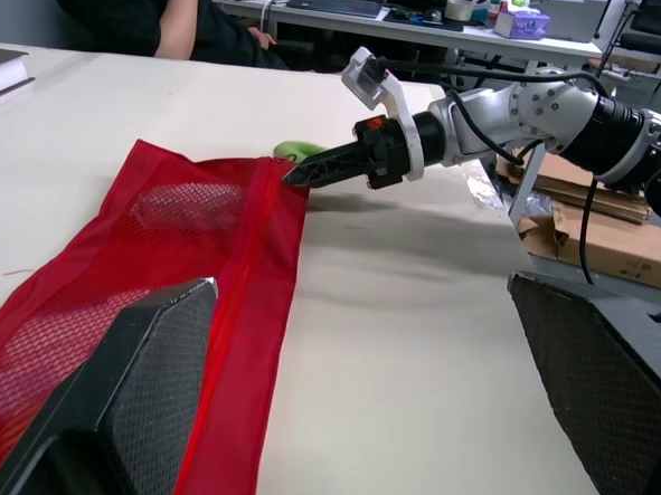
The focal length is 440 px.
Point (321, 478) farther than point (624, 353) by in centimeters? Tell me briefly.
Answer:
Roughly 14.9 cm farther from the camera.
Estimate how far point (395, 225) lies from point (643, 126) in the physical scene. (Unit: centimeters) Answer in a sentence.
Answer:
It's about 20.9 cm.
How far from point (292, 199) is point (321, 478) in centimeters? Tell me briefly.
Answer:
Around 23.4 cm, point to point.
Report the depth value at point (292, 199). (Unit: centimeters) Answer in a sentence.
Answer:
The depth is 38.6 cm.
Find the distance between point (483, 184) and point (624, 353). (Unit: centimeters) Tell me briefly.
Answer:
Around 43.0 cm, point to point.
